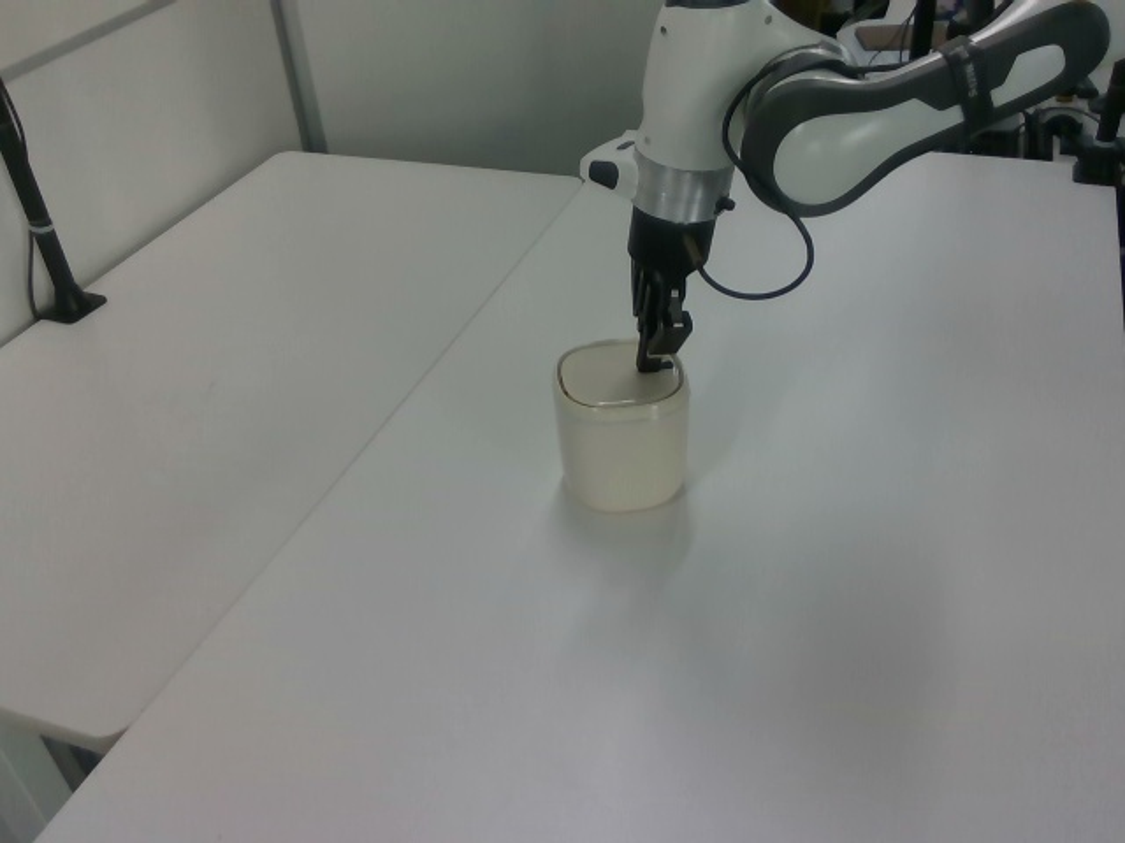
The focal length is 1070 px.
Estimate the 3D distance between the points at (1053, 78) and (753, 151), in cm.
21.1
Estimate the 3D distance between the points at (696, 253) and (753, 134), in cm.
16.5
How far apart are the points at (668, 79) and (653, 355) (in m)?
0.276
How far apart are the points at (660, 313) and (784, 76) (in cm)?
25.0
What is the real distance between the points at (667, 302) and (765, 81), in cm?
21.3
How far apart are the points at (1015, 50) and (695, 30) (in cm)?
22.6
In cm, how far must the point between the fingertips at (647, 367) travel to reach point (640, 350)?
2.1
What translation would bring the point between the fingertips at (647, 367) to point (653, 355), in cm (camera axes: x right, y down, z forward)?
0.3, -1.0, -3.0
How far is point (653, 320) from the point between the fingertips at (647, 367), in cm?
7.1
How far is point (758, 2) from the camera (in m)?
0.816
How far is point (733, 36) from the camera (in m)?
0.810
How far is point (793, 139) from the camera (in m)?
0.763
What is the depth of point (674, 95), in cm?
83.9
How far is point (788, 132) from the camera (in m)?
0.765
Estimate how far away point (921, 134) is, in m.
0.766
